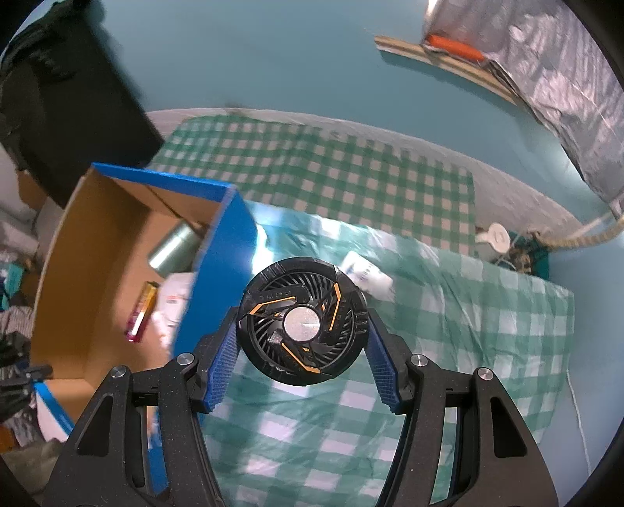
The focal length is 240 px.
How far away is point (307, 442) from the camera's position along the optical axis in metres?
0.191

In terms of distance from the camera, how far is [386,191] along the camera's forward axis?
0.660 m

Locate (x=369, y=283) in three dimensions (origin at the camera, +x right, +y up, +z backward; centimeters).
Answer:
(6.3, -3.0, -22.0)

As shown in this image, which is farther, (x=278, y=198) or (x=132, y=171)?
(x=278, y=198)

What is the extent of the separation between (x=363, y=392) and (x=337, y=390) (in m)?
0.026

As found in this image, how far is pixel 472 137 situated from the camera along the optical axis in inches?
20.85

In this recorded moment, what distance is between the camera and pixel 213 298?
16.9 cm

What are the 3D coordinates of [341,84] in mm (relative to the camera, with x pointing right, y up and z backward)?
(111, 476, -554)

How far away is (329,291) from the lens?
0.361 ft

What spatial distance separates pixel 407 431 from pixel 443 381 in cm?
2.3

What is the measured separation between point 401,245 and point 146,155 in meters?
1.237

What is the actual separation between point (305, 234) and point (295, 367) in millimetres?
181

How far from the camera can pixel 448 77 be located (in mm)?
396

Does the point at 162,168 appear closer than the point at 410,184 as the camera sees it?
No

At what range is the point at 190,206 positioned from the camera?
221mm

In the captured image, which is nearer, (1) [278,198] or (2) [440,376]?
(2) [440,376]

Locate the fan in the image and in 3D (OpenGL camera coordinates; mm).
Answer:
(304, 321), at (1, -31, -104)

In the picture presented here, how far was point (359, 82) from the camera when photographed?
0.530 m
